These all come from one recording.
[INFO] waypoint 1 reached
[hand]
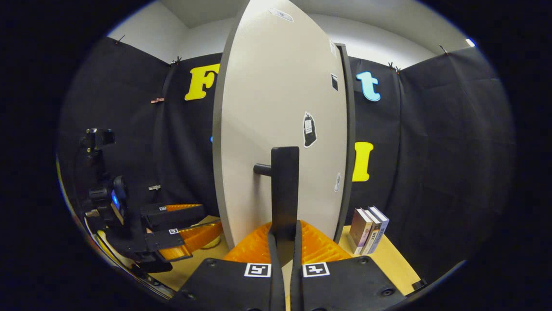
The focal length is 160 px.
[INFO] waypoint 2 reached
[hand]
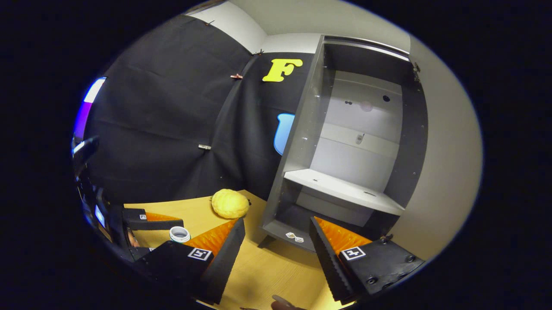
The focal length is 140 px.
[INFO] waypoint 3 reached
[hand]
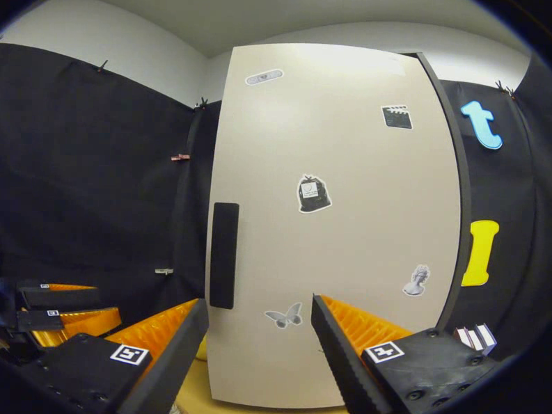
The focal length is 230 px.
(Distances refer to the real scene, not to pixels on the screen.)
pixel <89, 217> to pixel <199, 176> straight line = 61 centimetres
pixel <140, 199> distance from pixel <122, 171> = 20 centimetres
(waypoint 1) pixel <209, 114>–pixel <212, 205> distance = 20 centimetres
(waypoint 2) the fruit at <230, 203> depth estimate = 51 centimetres
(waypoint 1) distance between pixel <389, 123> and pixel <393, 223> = 24 centimetres
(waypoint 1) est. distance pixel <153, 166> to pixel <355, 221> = 41 centimetres
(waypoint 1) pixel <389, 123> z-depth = 24 centimetres
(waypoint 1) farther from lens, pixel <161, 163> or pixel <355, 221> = Pixel <161, 163>
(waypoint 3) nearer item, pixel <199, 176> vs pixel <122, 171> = Pixel <122, 171>
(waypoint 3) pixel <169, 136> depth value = 112 centimetres
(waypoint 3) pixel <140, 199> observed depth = 94 centimetres
